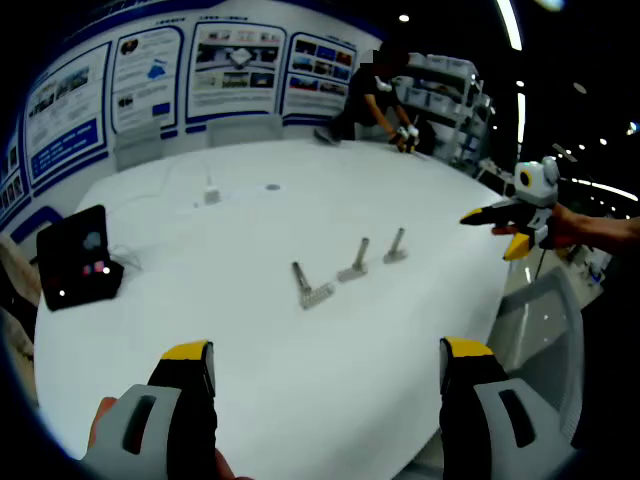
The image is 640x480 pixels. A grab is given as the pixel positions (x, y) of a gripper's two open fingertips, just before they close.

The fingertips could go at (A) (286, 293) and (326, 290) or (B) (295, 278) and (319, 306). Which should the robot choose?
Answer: A

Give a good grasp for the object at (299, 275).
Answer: [[289, 280], [312, 276]]

